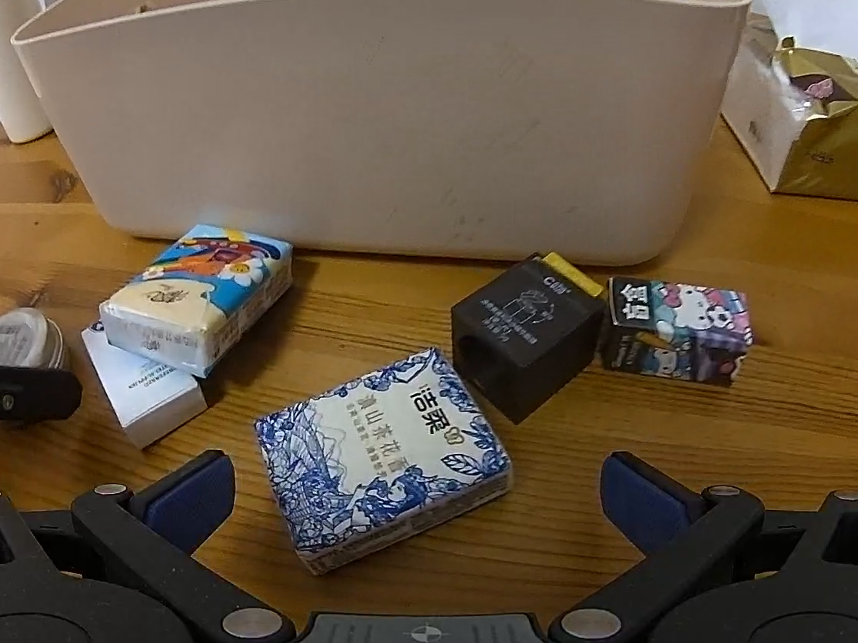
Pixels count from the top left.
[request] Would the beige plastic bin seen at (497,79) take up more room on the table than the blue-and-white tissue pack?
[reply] Yes
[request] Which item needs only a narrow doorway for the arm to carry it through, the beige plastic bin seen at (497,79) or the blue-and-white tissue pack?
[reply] The blue-and-white tissue pack
